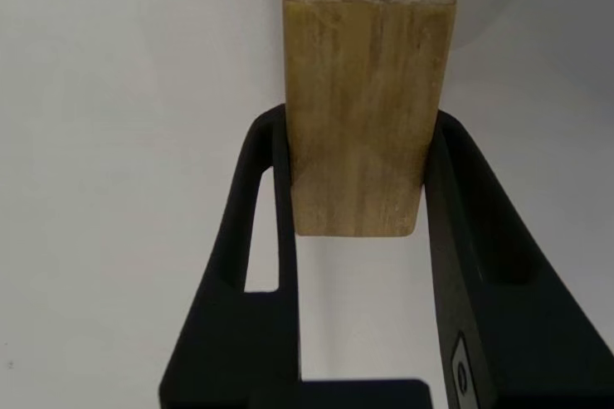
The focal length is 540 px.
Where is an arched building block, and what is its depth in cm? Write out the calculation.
Location: (367, 81)
Opposite edges: (285, 87), (441, 87)
Size in the image = 441 − 285 = 156 px
True size ≈ 2.8 cm
Distance = focal length × true size ÷ size in the image = 540 × 2.8 ÷ 156 = 9.7 cm
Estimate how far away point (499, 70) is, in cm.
12.7
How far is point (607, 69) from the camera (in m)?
0.122
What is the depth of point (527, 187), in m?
0.147
